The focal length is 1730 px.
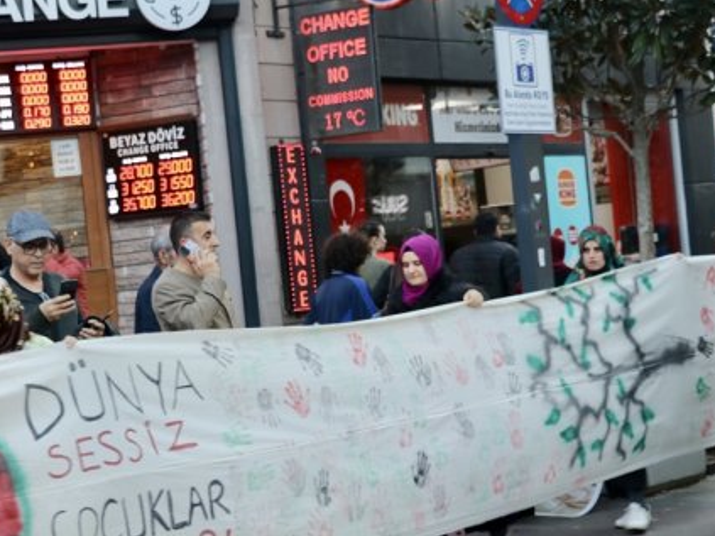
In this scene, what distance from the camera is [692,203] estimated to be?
75.9 feet

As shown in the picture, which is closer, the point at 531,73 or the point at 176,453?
the point at 176,453

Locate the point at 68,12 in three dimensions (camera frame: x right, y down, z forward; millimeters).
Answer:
(-2556, -2257, 15264)

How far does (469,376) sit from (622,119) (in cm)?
912

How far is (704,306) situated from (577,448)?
1537mm

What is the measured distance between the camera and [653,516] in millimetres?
10285

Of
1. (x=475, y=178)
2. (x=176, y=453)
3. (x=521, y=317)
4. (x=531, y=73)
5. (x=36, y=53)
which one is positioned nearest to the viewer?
(x=176, y=453)

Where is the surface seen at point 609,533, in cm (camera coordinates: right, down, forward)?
(143, 150, 983)

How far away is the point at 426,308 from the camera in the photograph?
9367 millimetres

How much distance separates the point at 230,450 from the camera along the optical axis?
7623mm

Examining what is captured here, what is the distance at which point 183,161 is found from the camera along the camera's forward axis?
16306mm

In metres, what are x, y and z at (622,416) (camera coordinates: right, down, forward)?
(1.52, 0.85, 9.96)

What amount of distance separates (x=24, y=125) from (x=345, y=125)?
303 cm

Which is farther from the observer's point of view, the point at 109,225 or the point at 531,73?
the point at 109,225

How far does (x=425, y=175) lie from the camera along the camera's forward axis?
1884 centimetres

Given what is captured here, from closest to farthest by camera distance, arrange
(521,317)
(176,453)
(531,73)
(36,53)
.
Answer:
(176,453)
(521,317)
(531,73)
(36,53)

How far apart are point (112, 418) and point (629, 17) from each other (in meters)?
9.81

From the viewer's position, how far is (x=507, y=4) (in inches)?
437

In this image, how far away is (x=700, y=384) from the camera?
1058 centimetres

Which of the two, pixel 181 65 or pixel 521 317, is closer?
pixel 521 317

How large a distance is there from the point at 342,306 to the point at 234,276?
6547 millimetres

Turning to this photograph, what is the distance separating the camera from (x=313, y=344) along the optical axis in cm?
823

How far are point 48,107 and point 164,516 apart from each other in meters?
9.64
